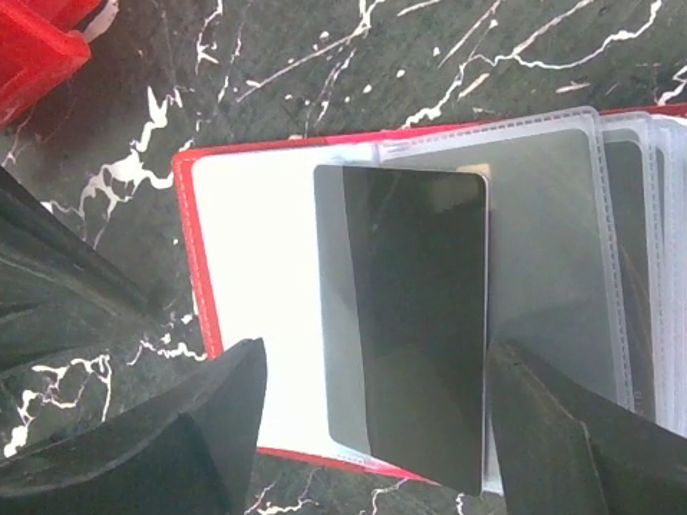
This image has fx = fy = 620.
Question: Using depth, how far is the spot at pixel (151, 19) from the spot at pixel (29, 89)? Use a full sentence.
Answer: The distance separating the spot at pixel (151, 19) and the spot at pixel (29, 89) is roughly 0.043 meters.

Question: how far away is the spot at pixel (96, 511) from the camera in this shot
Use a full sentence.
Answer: The distance between the camera and the spot at pixel (96, 511) comes out to 0.063 meters.

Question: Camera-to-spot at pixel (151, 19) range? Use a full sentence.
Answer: The spot at pixel (151, 19) sits 0.203 meters from the camera.

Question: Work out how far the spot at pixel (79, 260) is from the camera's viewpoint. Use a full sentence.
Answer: Relative to the camera, the spot at pixel (79, 260) sits at a depth of 0.200 meters.

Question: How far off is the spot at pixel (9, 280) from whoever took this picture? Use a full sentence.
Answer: From where the picture was taken, the spot at pixel (9, 280) is about 0.181 meters away.

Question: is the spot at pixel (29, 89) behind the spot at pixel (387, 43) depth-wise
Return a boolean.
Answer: true

